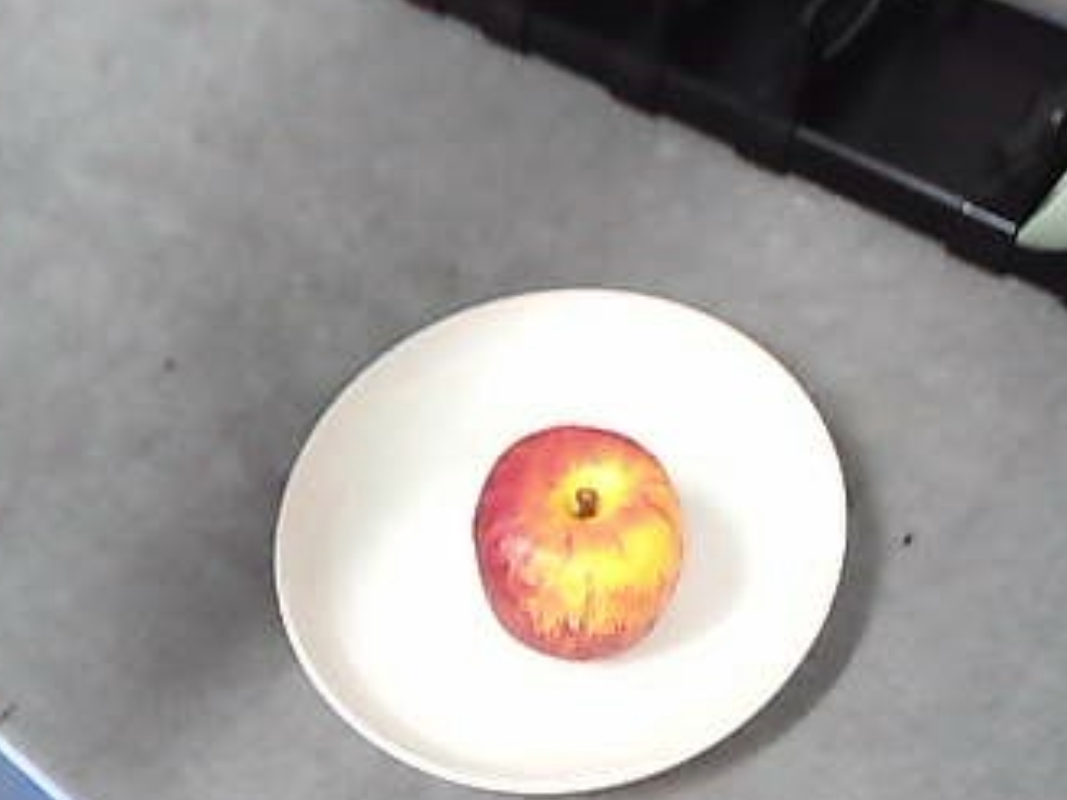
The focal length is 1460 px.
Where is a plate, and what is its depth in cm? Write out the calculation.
Location: (401, 645)
Endpoints: (278, 541), (844, 541)
Size in the image = 844 - 278 = 566 px
Actual size ~ 19.8 cm
Depth = focal length * actual size / size in the image = 1460 * 19.8 / 566 = 51.1 cm
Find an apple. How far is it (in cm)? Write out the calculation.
Location: (577, 528)
Endpoints: (579, 427), (579, 658)
Size in the image = 658 - 427 = 231 px
Actual size ~ 7.5 cm
Depth = focal length * actual size / size in the image = 1460 * 7.5 / 231 = 47.4 cm
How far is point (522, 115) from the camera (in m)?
0.630
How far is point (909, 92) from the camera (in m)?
0.597
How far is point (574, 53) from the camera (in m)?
0.626
